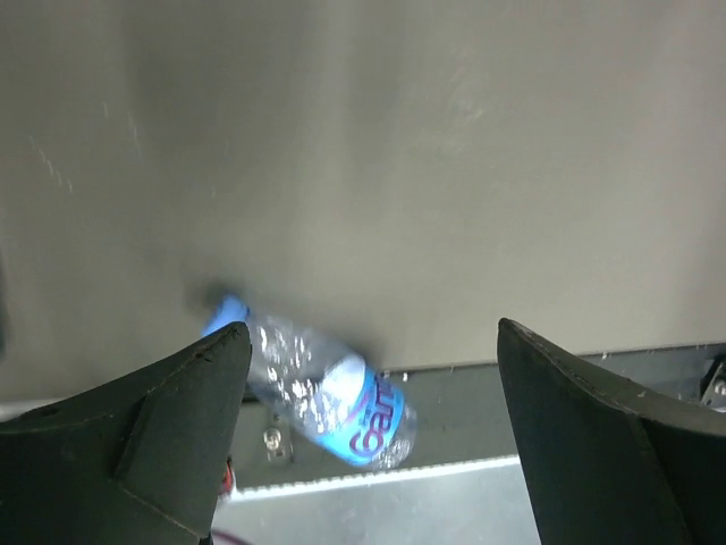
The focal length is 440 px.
* **point (647, 486) range from camera (centimeters):** 7
* **est. distance point (647, 486) to point (110, 251) (centimeters):** 29
* **point (545, 47) → point (403, 375) length (centimeters):** 25
* **point (330, 442) depth estimate (centimeters):** 29
* **d(point (523, 226), point (330, 442)) (centimeters):** 20
* **point (110, 251) range from camera (centimeters):** 27
